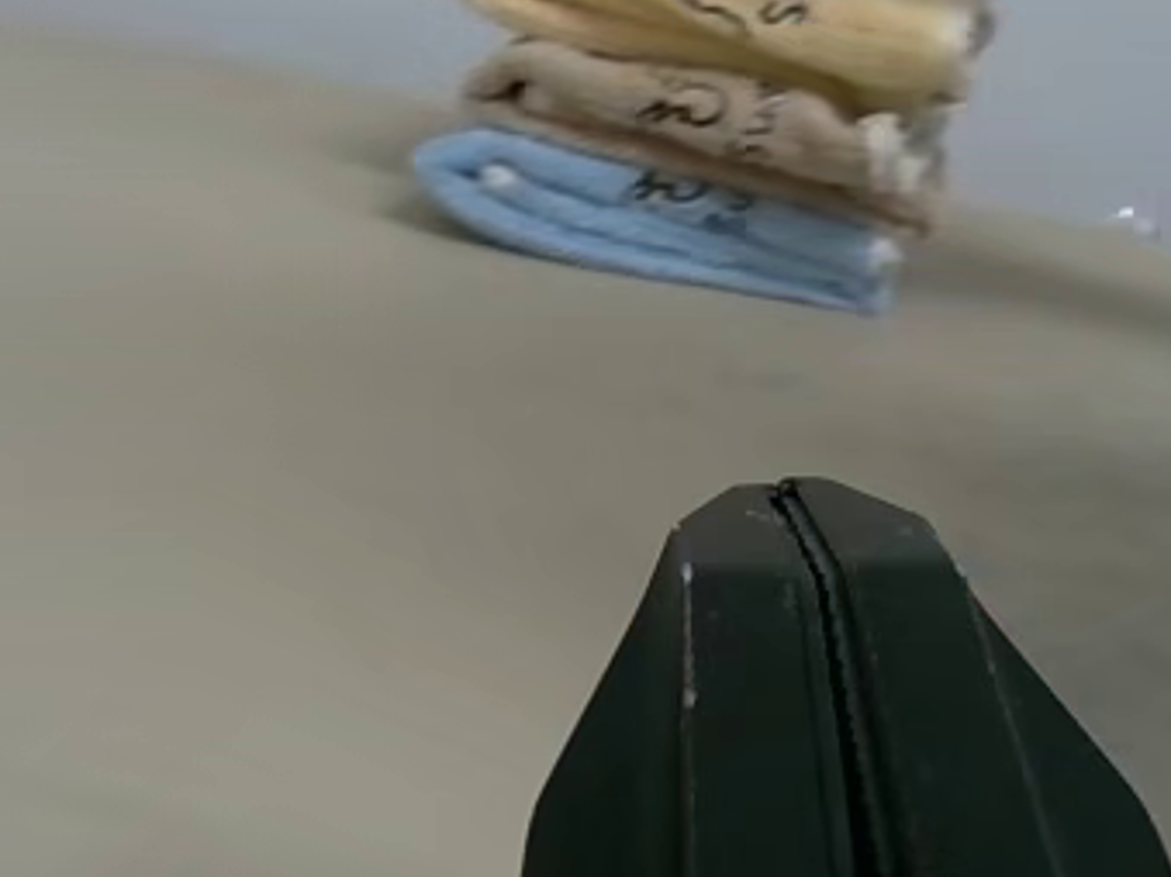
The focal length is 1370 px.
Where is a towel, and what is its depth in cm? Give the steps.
Location: (533, 195)
Opposite edges: (416, 167), (888, 285)
Size in the image = √((888 - 416)² + (285 - 167)²) = 487 px
Actual size ≈ 15.4 cm
Depth = focal length · actual size / size in the image = 1370 · 15.4 / 487 = 43.3 cm
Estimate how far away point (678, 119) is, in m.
0.41
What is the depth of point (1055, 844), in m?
0.06
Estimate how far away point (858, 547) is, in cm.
7.8
